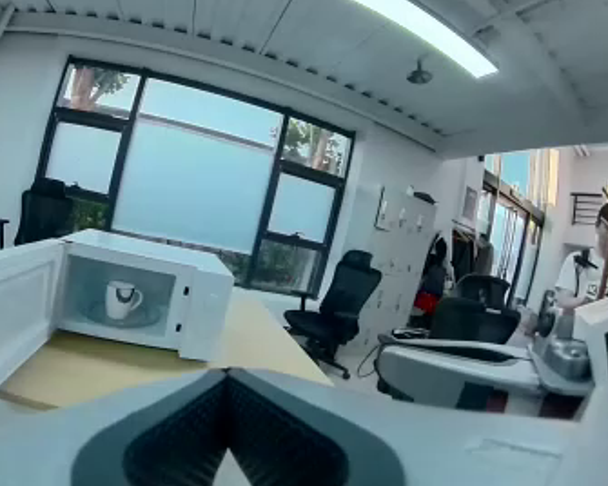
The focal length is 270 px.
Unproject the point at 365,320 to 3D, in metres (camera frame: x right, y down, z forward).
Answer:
(0.684, 0.822, 3.018)

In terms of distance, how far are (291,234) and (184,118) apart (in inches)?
68.38

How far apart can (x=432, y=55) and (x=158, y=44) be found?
2433 millimetres

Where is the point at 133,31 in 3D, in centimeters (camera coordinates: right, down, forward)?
(-144.6, -205.2, 184.4)

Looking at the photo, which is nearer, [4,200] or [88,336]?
[88,336]

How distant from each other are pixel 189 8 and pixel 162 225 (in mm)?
2066

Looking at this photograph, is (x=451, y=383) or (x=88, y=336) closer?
(x=451, y=383)

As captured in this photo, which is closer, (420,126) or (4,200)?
(4,200)

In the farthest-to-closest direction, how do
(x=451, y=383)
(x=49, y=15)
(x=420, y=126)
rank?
(x=420, y=126), (x=49, y=15), (x=451, y=383)

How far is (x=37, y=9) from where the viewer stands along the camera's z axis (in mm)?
1290

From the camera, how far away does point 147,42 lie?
6.329ft

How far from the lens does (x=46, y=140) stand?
5.784ft

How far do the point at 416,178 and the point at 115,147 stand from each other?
3581mm

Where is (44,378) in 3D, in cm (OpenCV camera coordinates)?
(-47.2, 27.3, 33.4)

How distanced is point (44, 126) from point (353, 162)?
3.409m

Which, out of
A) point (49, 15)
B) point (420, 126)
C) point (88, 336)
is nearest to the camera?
point (88, 336)

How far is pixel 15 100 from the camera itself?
4.891ft

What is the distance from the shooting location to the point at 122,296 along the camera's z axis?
0.585 meters

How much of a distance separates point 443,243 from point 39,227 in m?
4.575

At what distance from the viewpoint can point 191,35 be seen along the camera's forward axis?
2.105 metres

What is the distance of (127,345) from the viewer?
0.572 meters

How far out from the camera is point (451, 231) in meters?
3.927

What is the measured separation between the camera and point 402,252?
3.138m
